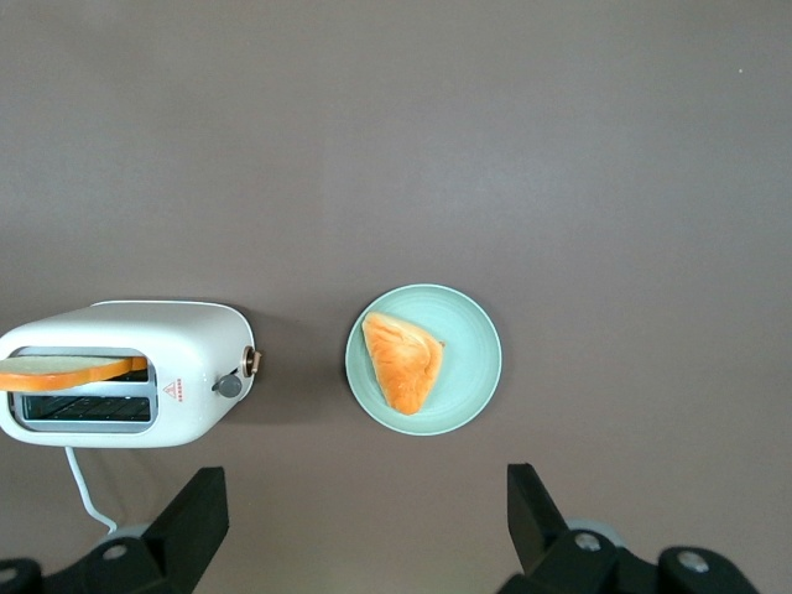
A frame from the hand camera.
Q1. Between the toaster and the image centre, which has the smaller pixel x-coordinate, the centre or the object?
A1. the object

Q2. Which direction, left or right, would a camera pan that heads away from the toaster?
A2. right

